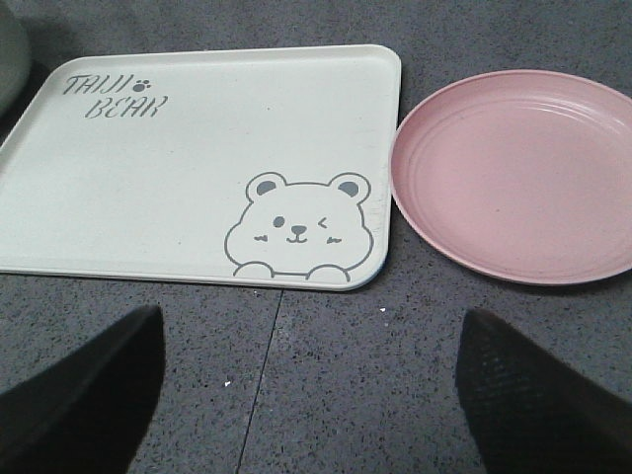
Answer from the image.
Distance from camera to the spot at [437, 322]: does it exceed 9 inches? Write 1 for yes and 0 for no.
1
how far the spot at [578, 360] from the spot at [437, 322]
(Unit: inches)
3.3
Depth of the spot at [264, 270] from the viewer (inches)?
14.3
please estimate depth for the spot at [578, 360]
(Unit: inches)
11.7
